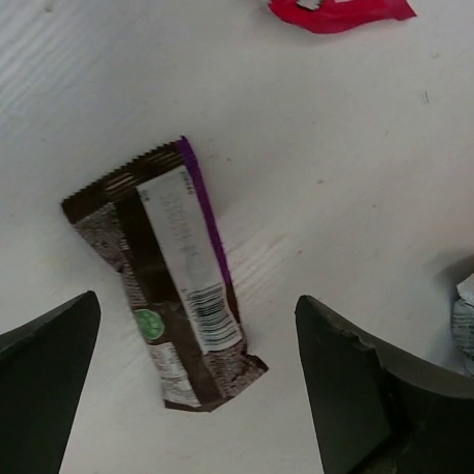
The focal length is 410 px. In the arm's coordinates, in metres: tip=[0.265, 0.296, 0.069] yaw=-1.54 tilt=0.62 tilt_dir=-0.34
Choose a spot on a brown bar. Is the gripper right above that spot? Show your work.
Brown bar: at (166, 301)
Spot straight below the gripper: (180, 270)
Error right in the image ≈ -0.007 m
Error up in the image ≈ -0.014 m
Image right, in the arm's axes = (cos(yaw), sin(yaw)) = (cos(-1.54), sin(-1.54)) = (0.031, -1.000)
Image up, in the arm's axes = (-sin(yaw), cos(yaw)) = (1.000, 0.031)
Move = error right · image right + error up · image up = -0.007 · (0.031, -1.000) + (-0.014) · (1.000, 0.031) = (-0.014, 0.007) m
Target = tip + move = (0.265, 0.296) + (-0.014, 0.007) = (0.251, 0.303) m
Distance to move = √((-0.014)² + 0.007²) = 0.016 m
Lined up (within 0.02 m)? 0.016 < 0.02, so yes
